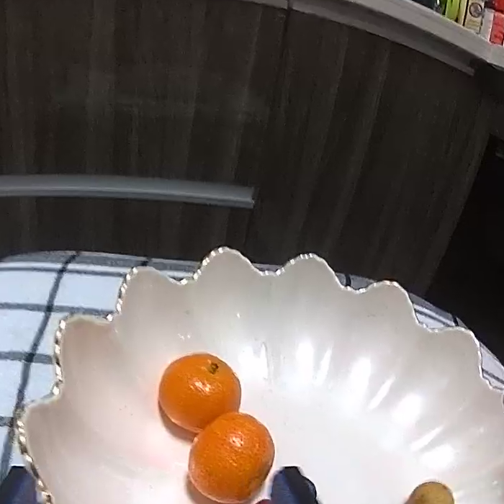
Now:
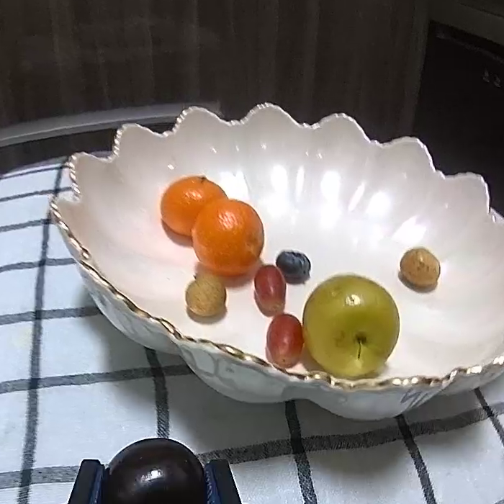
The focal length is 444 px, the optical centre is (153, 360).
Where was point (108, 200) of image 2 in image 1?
[97, 375]
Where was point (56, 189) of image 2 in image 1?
[49, 307]
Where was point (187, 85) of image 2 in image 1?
[223, 163]
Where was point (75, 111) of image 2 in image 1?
[98, 172]
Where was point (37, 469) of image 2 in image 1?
out of view
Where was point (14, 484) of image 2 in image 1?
out of view
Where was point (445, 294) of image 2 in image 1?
out of view
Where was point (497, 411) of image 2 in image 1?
out of view
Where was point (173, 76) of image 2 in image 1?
[209, 152]
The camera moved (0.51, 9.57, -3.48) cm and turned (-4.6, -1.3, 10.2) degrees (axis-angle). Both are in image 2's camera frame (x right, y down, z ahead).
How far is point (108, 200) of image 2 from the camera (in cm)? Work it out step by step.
In image 1: (97, 375)
Lens distortion: too large to triangulate
Depth by eye ≈ 26.2 cm
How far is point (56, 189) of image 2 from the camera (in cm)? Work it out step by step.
In image 1: (49, 307)
Lens distortion: too large to triangulate
Depth by eye ≈ 35.7 cm
